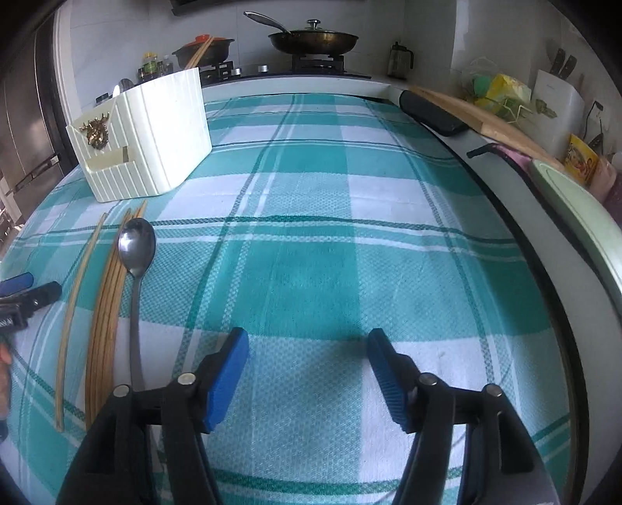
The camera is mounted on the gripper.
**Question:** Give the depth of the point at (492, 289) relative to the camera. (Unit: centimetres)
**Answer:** Around 14.0 cm.

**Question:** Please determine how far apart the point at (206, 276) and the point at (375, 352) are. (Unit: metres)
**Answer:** Roughly 0.115 m in a straight line.

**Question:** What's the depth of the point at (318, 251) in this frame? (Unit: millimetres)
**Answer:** It's about 163 mm away.

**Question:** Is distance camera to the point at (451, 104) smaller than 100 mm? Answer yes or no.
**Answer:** no

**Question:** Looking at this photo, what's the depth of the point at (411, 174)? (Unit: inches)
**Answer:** Approximately 9.4 in.

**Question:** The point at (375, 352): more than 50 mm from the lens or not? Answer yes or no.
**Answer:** yes

